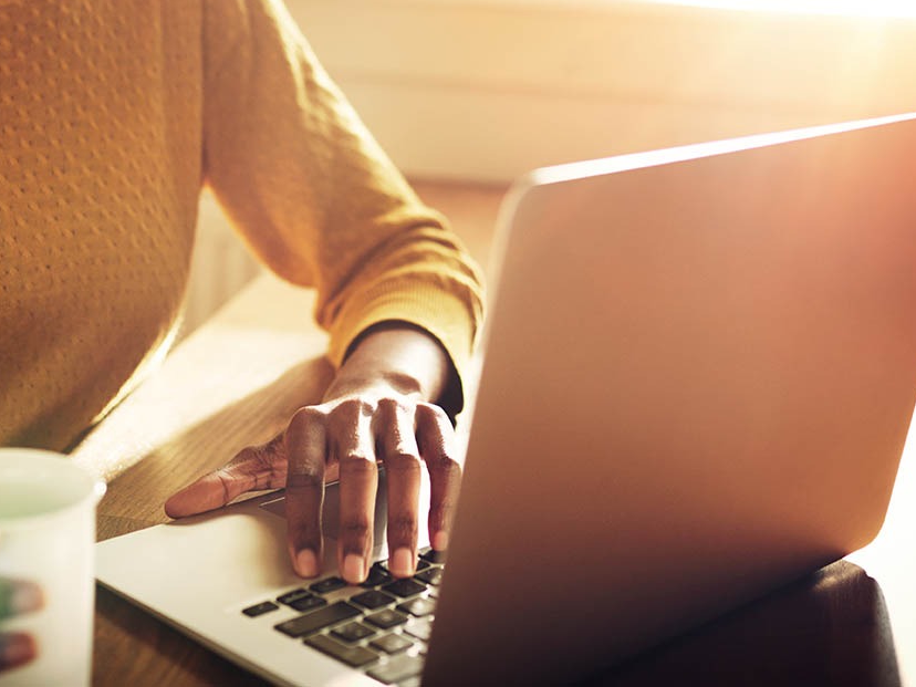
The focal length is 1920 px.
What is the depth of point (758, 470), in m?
0.911
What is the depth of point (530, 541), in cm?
82.3
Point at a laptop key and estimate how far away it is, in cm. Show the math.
Position in the image: (318, 620)
Edges: (274, 627), (360, 607)
Size in pixels = sqrt((360 - 274)^2 + (627 - 607)^2) = 88 px
Actual size: about 4.1 cm
Distance = focal length * actual size / size in pixels = 1920 * 4.1 / 88 = 89.5 cm
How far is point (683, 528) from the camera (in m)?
0.889
